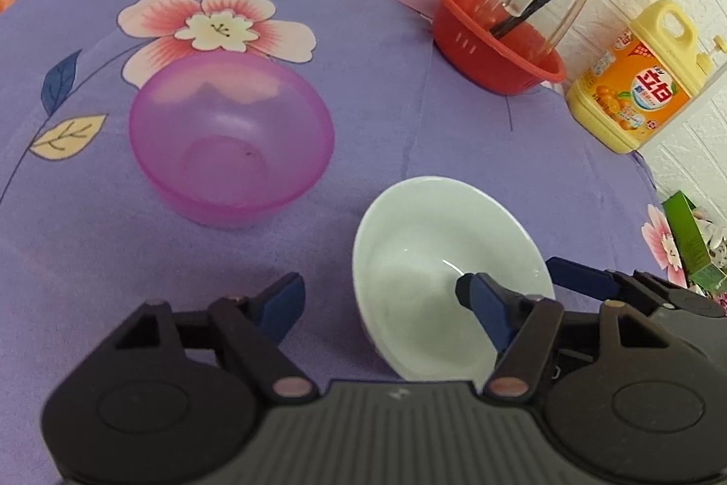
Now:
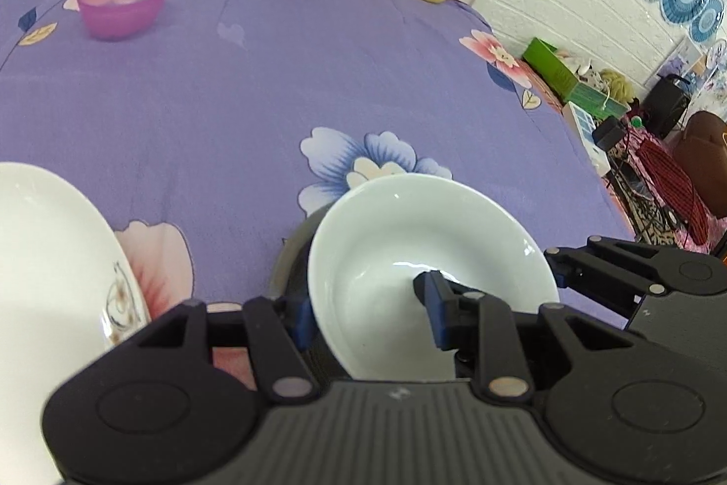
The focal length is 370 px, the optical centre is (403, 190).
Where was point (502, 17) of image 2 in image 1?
[661, 165]
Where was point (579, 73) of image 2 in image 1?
[710, 246]
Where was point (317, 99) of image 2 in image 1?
hidden
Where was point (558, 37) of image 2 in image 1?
[699, 194]
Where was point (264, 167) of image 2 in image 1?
out of view
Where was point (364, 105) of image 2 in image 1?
hidden
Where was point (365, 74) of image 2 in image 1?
hidden
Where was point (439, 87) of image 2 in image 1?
hidden
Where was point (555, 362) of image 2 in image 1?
on the gripper
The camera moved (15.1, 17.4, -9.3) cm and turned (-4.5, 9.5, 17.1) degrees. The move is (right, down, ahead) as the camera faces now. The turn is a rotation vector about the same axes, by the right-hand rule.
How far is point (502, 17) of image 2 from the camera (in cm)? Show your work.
Match in image 1: (661, 165)
Lens distortion: too large to triangulate
Depth by eye ≈ 81.9 cm
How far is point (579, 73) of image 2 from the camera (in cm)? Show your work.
Match in image 1: (710, 246)
Lens distortion: too large to triangulate
Depth by eye ≈ 82.6 cm
